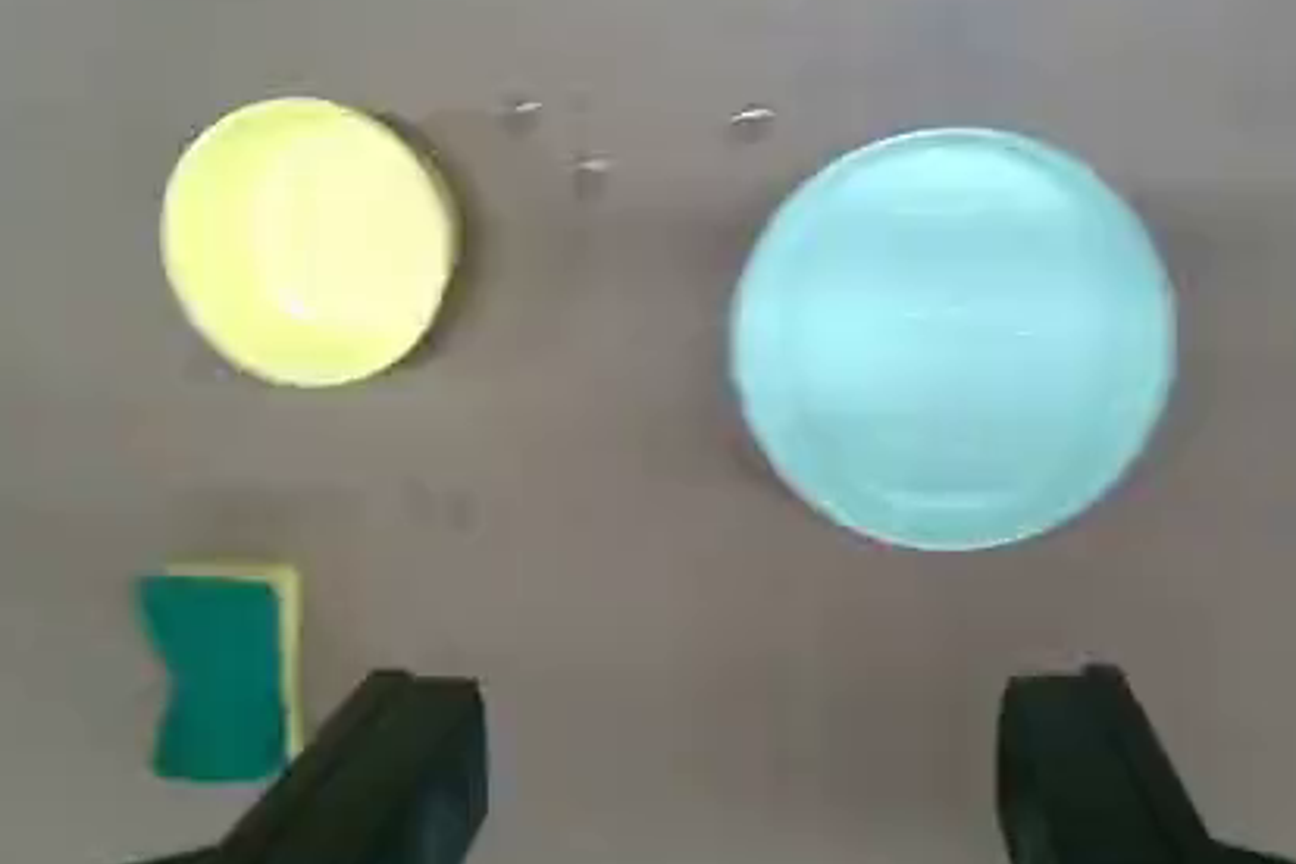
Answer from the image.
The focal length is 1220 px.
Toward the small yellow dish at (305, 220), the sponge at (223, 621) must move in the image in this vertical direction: up.
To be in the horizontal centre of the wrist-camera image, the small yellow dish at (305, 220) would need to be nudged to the right.
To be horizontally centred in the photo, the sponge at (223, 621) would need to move right.
